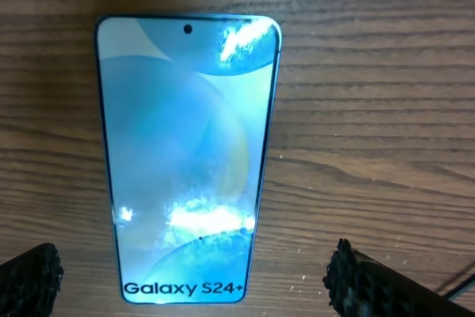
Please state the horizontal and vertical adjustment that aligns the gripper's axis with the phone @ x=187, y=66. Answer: left: 0.4cm and up: 5.4cm
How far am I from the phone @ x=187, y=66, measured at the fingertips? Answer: 7.7cm
